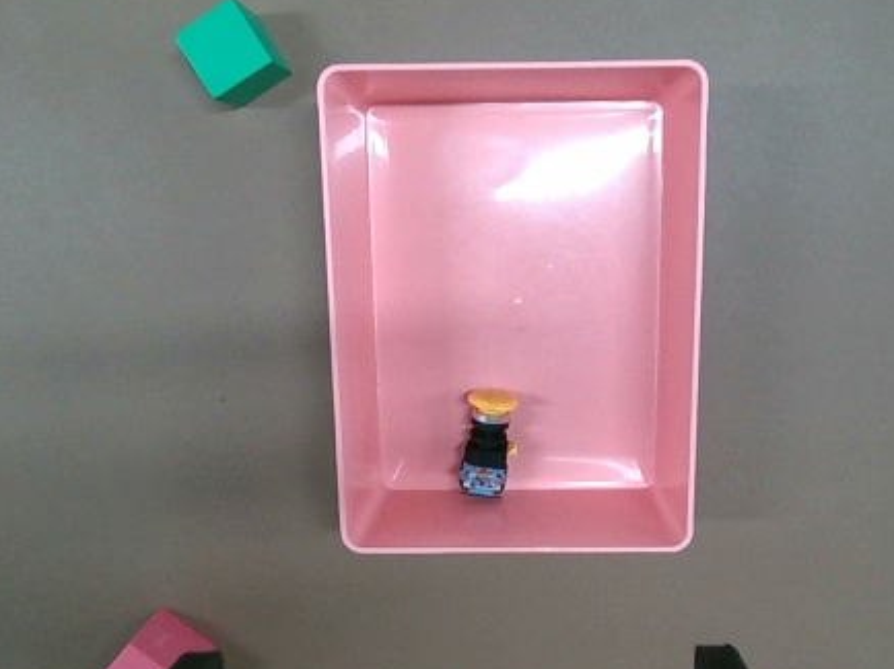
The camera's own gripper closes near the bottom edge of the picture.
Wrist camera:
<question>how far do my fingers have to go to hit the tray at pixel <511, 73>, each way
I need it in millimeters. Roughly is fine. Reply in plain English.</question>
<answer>Roughly 13mm to the right, 206mm up and 362mm forward.</answer>
